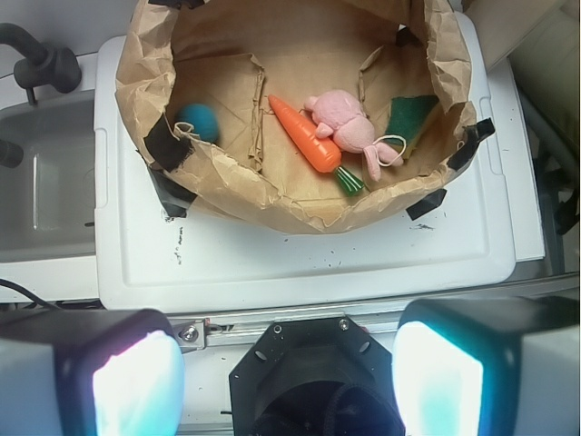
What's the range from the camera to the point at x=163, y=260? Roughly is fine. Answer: 0.30 meters
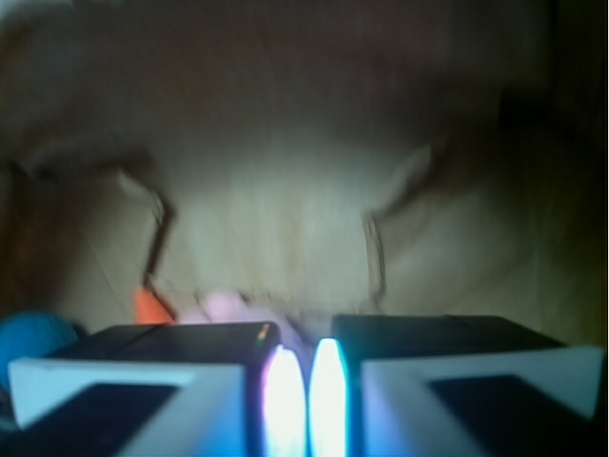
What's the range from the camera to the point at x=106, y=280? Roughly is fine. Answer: 0.16 meters
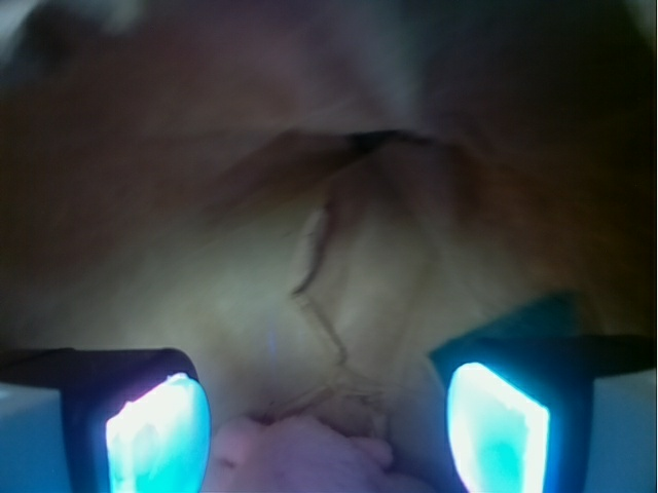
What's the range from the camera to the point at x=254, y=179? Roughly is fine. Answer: 0.13 meters
